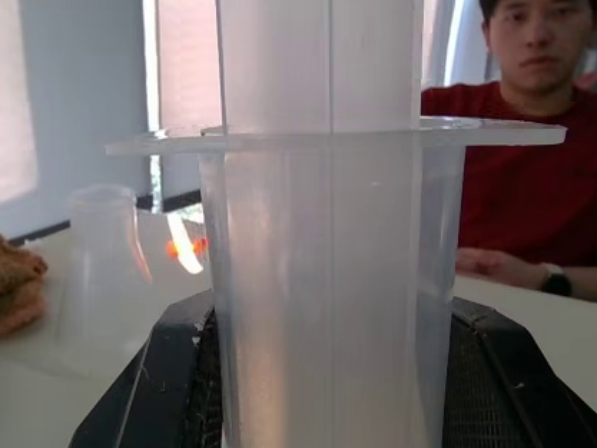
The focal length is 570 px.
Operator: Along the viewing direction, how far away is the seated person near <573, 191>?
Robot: 96.1 centimetres
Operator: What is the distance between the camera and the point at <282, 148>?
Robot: 7.3 centimetres
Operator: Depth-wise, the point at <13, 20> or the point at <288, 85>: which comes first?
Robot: The point at <288, 85>
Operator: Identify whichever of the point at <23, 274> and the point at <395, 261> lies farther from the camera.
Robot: The point at <23, 274>
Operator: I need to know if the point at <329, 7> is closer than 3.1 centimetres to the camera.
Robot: No
